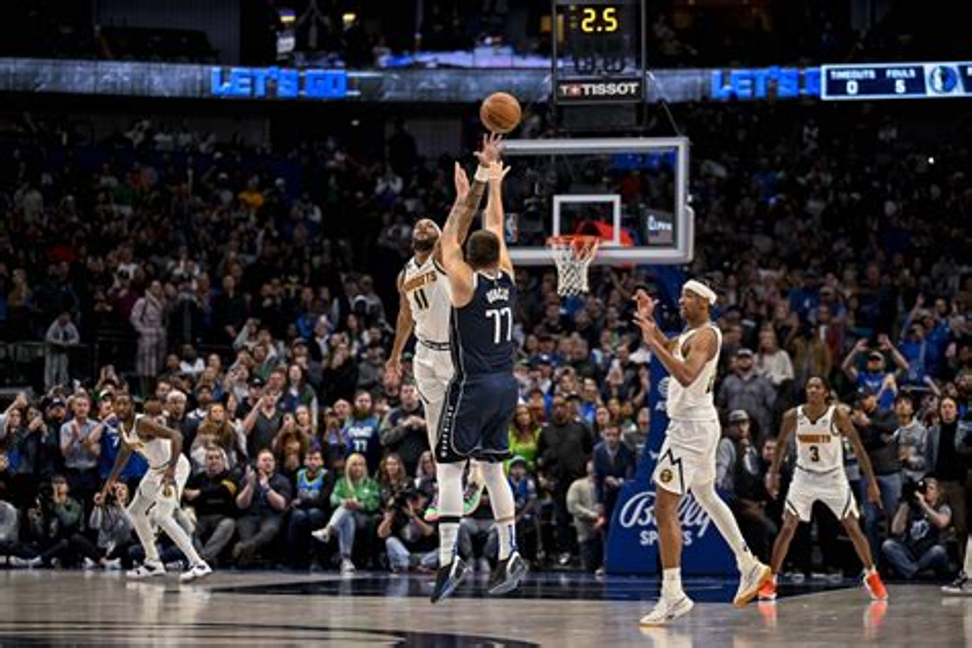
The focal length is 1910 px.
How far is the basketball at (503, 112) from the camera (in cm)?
1214.8
